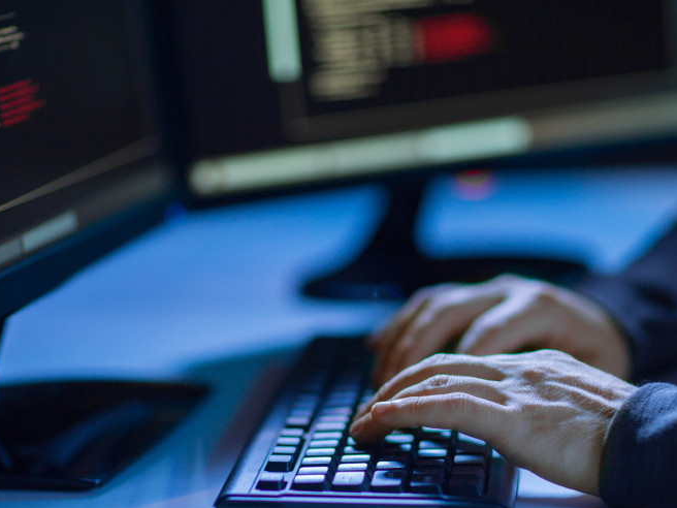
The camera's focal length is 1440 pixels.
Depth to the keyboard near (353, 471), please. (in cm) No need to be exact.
Approximately 74 cm
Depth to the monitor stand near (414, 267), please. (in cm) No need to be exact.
Approximately 118 cm
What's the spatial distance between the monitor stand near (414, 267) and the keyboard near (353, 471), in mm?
Approximately 460 mm
